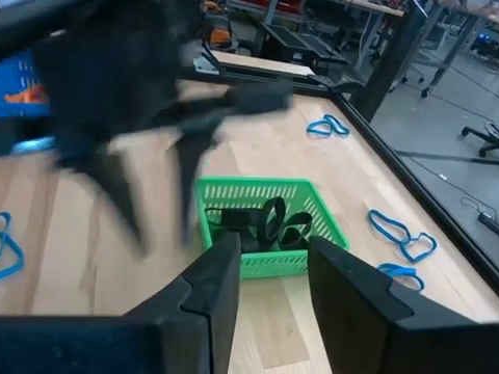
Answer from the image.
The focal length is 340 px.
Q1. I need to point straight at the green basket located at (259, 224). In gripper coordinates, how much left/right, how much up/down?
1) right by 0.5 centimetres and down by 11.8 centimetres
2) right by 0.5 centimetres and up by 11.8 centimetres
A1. 1

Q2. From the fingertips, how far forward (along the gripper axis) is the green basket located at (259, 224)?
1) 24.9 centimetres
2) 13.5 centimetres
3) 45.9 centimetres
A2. 1

